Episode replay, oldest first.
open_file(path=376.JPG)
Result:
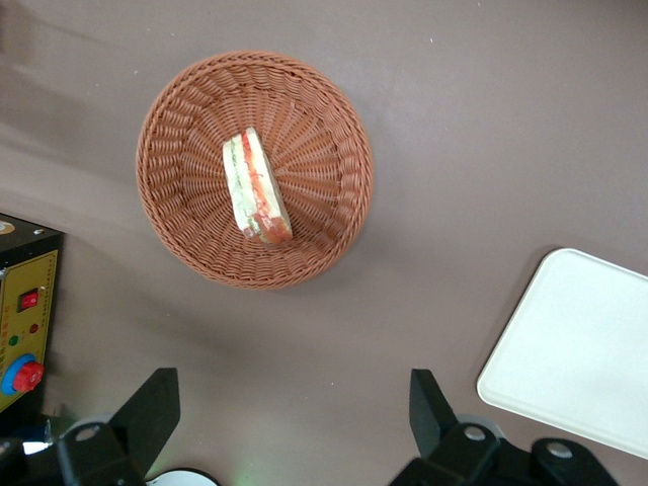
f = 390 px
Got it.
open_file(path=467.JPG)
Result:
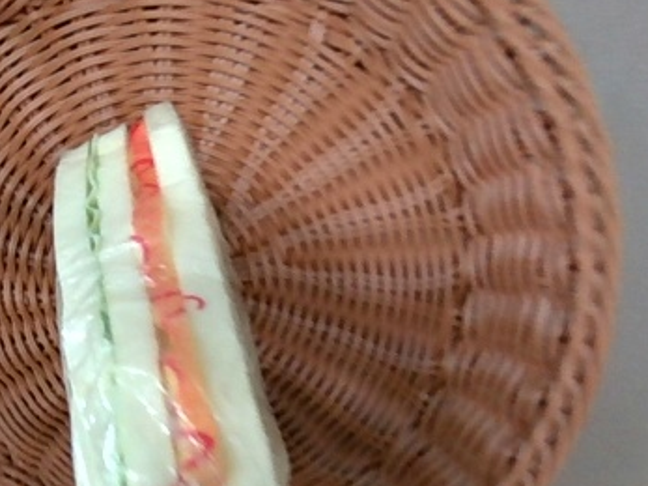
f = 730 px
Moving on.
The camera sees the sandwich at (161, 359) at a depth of 196 mm.
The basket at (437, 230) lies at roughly 281 mm from the camera.
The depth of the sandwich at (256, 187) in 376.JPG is 451 mm.
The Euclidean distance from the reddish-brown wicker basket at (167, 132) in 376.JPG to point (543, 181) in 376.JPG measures 499 mm.
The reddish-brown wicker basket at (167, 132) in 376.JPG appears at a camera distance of 497 mm.
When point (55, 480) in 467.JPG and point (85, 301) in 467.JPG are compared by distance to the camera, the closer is point (85, 301) in 467.JPG.
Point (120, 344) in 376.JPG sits 622 mm from the camera.
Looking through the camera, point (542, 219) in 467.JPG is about 252 mm away.
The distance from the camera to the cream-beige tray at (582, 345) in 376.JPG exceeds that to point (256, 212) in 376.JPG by 139 mm.
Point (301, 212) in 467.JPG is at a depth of 278 mm.
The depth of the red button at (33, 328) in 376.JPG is 568 mm.
